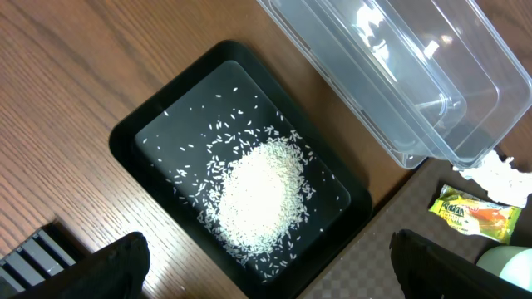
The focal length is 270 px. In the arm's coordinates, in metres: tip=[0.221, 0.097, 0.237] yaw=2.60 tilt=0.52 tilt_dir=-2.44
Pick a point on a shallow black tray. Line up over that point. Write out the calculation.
Shallow black tray: at (341, 216)
Where the gripper would land: (231, 183)
Offset right in the image ≈ 0.144 m
Offset up in the image ≈ -0.044 m
Image right, in the arm's axes = (cos(yaw), sin(yaw)) = (cos(2.60), sin(2.60)) = (-0.857, 0.516)
Image up, in the arm's axes = (-sin(yaw), cos(yaw)) = (-0.516, -0.857)
Move = offset right · image right + offset up · image up = 0.144 · (-0.857, 0.516) + (-0.044) · (-0.516, -0.857) = (-0.101, 0.112) m
Target = tip + move = (0.221, 0.097) + (-0.101, 0.112) = (0.120, 0.209) m
Distance to move = √((-0.101)² + 0.112²) = 0.151 m
Lined up before the move (within 0.02 m)? 0.151 ≥ 0.02, so no
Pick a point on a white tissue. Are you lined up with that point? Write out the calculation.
White tissue: at (507, 183)
Where the gripper would land: (231, 183)
Offset right in the image ≈ 0.391 m
Offset up in the image ≈ -0.003 m
Image right, in the arm's axes = (cos(yaw), sin(yaw)) = (cos(2.60), sin(2.60)) = (-0.857, 0.516)
Image up, in the arm's axes = (-sin(yaw), cos(yaw)) = (-0.516, -0.857)
Move = offset right · image right + offset up · image up = 0.391 · (-0.857, 0.516) + (-0.003) · (-0.516, -0.857) = (-0.334, 0.204) m
Target = tip + move = (0.221, 0.097) + (-0.334, 0.204) = (-0.113, 0.301) m
Distance to move = √((-0.334)² + 0.204²) = 0.391 m
Lined up (within 0.02 m)? 0.391 ≥ 0.02, so no
